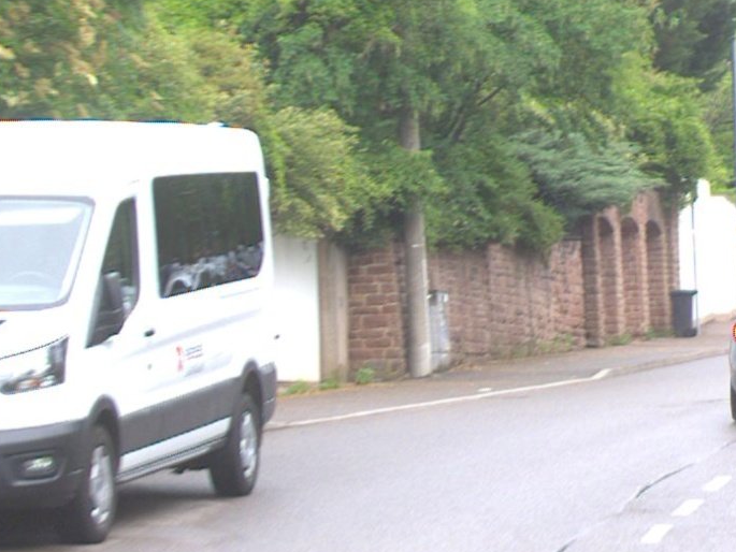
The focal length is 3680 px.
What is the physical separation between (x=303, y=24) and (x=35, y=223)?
2771 centimetres

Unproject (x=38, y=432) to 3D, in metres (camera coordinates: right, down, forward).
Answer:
(-1.82, 0.86, 20.38)

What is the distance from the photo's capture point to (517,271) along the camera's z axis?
179 ft

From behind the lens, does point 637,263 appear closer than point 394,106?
No

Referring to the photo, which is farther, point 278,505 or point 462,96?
point 462,96

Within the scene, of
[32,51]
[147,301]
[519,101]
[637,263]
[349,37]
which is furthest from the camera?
[637,263]

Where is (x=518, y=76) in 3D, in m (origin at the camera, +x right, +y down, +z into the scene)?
(2.14, -2.82, 52.42)

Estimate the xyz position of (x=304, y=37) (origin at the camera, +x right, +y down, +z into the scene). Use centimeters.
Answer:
(-85, -320, 4964)

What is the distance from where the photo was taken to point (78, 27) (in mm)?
29971

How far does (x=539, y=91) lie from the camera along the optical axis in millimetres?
61426

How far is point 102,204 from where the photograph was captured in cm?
2176

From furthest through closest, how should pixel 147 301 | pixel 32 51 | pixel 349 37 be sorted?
1. pixel 349 37
2. pixel 32 51
3. pixel 147 301

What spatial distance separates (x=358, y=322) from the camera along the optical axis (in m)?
49.5

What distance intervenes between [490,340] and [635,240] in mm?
13861

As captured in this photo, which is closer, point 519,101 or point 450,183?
point 450,183

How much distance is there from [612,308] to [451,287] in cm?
1207

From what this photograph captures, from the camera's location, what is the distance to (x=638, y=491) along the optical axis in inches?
956

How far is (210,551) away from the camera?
2043cm

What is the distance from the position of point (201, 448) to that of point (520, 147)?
30233mm

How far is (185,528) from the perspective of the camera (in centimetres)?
2203

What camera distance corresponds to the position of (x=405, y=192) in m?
48.7

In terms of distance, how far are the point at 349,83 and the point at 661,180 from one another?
14.4 meters

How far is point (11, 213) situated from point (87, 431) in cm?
184
